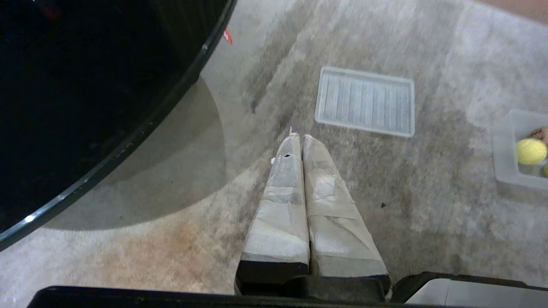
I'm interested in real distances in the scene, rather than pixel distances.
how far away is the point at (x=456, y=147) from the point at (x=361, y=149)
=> 10.2 inches.
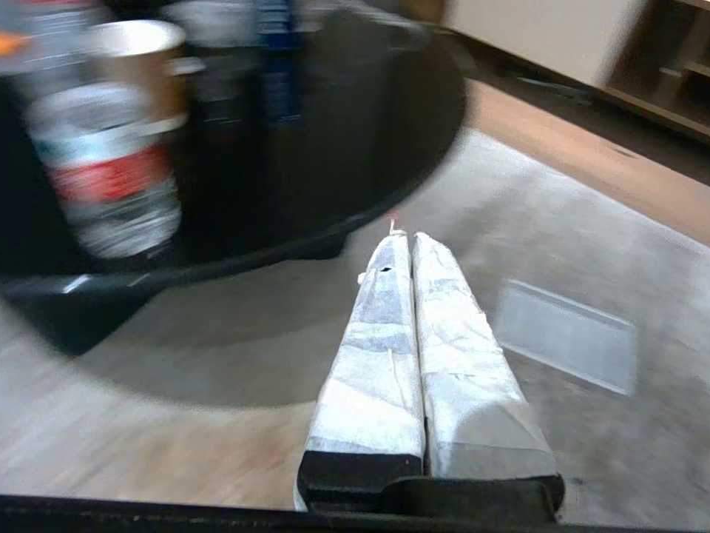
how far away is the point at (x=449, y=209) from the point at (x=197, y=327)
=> 26.0 inches.
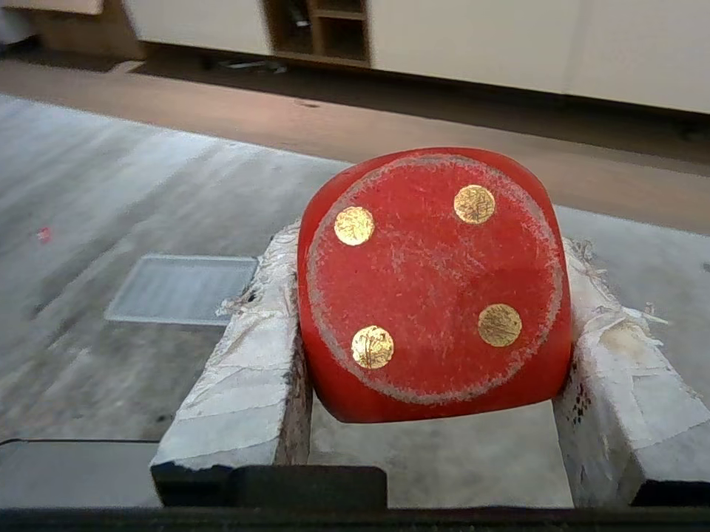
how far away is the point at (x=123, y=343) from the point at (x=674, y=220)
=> 48.4 inches.
